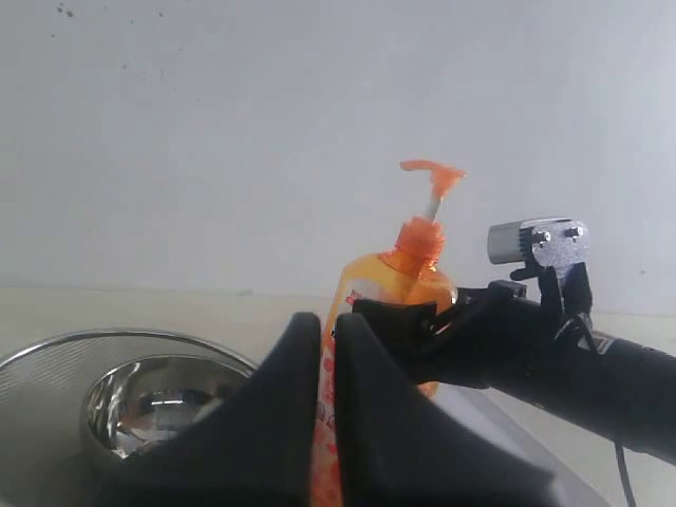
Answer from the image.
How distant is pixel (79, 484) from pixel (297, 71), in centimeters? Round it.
I'd say 45 centimeters.
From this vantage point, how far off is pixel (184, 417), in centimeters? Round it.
36 centimeters from the camera.
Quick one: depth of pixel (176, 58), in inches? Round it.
It's roughly 21 inches from the lens.
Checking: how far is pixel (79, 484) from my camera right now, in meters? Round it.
Looks like 0.33 meters.
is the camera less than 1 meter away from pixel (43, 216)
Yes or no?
Yes.
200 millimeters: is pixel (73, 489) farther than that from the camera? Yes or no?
Yes.
